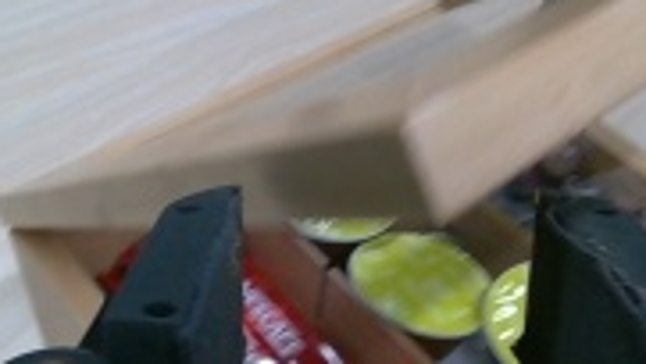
how far away is the spot at 437,326 from the camera in this shot
Give it in inches. Tell me briefly.

Around 10.1 inches.

Work out how far the spot at 594,326 is from the camera's viewpoint. Give it in inches. Tell me briefly.

3.1 inches from the camera.

What's the distance from my viewpoint to the spot at 483,140 (inches)? Tell me briefly.

The camera is 3.7 inches from the spot at 483,140.

The spot at 212,355 is how far from the camera (inches)? Tell me briefly.

3.2 inches or so.

